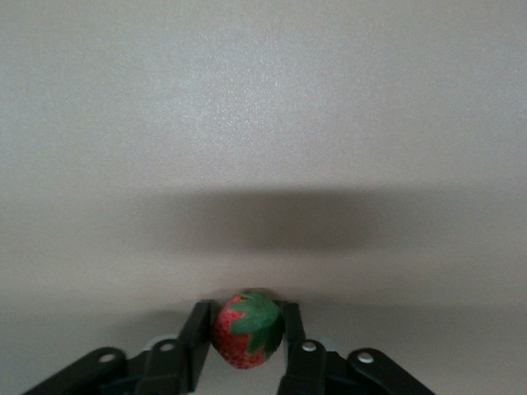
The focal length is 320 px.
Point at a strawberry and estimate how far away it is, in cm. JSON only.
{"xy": [248, 327], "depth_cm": 13.6}
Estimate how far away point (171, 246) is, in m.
0.152
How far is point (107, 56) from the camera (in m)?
0.141
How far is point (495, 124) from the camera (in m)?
0.141
